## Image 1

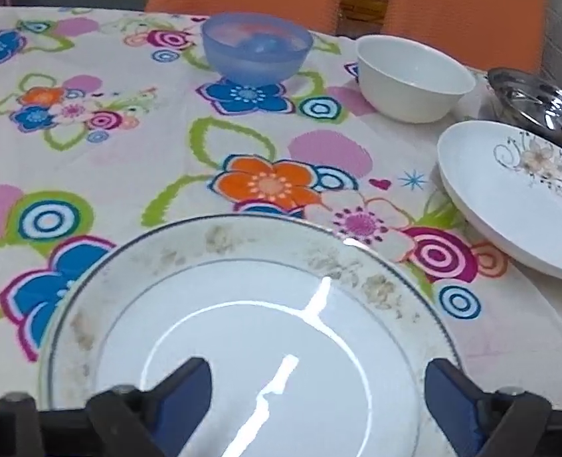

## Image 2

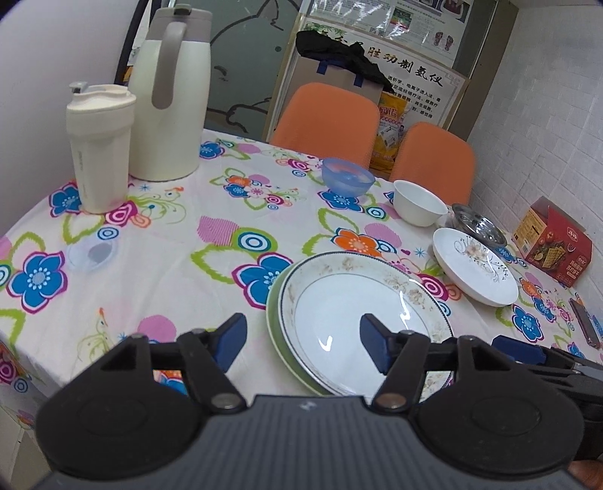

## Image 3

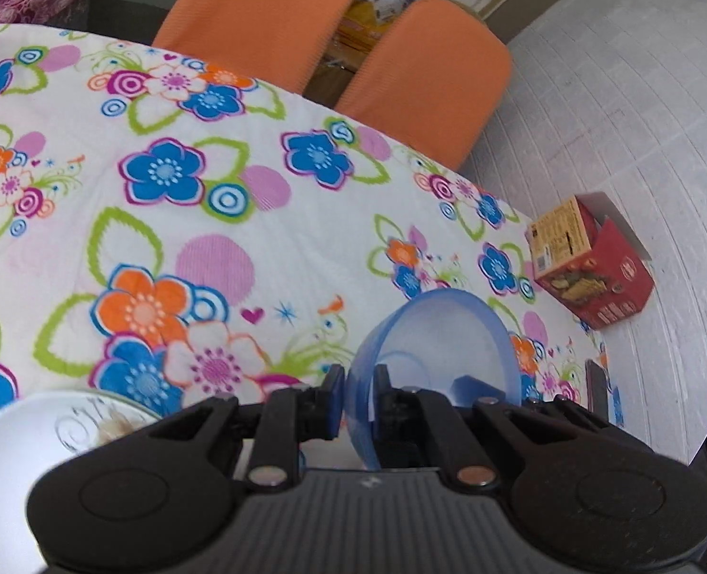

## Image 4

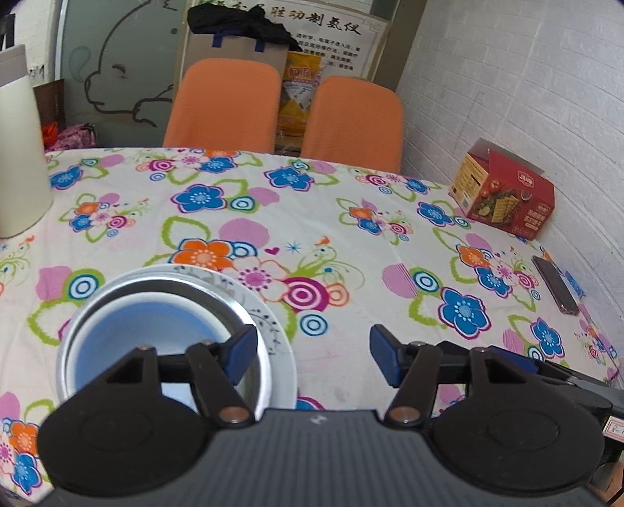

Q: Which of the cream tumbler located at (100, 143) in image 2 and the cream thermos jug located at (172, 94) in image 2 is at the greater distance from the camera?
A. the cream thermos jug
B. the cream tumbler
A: A.
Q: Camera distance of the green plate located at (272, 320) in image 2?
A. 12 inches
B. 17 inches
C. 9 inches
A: C.
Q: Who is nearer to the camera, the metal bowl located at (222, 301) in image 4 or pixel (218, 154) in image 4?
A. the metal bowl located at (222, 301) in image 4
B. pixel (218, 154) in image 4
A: A.
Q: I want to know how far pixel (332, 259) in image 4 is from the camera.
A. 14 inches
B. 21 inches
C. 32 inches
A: A.
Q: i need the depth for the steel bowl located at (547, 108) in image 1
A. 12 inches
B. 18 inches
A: B.
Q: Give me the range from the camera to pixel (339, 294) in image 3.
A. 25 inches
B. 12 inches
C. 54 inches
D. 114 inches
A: B.
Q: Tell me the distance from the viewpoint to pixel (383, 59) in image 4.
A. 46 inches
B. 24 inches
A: A.
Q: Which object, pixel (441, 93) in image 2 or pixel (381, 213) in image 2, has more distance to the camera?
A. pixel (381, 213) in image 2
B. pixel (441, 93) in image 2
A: B.
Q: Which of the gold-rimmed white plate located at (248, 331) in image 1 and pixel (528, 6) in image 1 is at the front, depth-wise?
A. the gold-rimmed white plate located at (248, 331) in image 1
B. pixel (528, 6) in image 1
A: A.
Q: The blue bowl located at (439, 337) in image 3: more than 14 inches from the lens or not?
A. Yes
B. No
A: B.
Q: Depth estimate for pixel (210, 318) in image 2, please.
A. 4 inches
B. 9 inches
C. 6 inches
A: B.
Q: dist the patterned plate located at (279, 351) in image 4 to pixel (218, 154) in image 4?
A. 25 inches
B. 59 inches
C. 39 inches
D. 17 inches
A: D.
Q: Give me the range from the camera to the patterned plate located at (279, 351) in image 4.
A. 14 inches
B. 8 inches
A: B.
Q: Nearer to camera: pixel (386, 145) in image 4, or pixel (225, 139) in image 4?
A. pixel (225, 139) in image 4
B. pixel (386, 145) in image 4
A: A.
